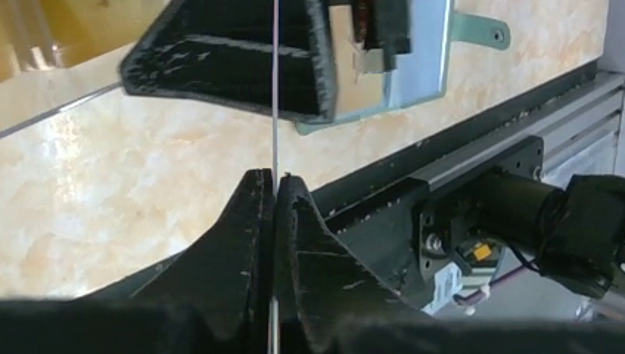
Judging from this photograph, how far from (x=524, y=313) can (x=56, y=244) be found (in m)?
0.568

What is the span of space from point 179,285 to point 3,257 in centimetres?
23.5

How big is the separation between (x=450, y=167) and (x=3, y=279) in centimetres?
36.3

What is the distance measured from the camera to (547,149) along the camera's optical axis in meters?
0.668

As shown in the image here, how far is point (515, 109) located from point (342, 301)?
566 mm

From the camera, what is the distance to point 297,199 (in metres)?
0.124

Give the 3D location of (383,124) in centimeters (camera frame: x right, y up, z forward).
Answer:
(5.0, 3.8, 46.0)

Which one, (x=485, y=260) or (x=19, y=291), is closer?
(x=19, y=291)

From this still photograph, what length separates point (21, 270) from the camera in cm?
29.2

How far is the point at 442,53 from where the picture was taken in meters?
0.476

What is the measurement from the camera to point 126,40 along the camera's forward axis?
0.876ft

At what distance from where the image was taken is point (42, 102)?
0.274 metres

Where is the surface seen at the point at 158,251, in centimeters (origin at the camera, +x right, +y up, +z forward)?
(-8.4, -4.0, 34.7)

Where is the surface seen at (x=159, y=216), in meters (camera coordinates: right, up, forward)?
(-0.082, -0.020, 0.340)

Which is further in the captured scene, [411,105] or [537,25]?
[537,25]

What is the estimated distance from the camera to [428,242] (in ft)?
1.731

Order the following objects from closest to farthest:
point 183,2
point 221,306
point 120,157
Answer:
1. point 221,306
2. point 183,2
3. point 120,157

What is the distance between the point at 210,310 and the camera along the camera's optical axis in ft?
0.247

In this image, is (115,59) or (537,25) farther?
(537,25)

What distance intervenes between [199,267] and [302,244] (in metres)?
0.018

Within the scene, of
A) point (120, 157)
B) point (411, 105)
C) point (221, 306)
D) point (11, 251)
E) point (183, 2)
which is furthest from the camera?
point (411, 105)

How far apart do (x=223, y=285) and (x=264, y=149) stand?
0.299 m

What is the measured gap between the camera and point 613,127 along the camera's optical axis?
78.7cm
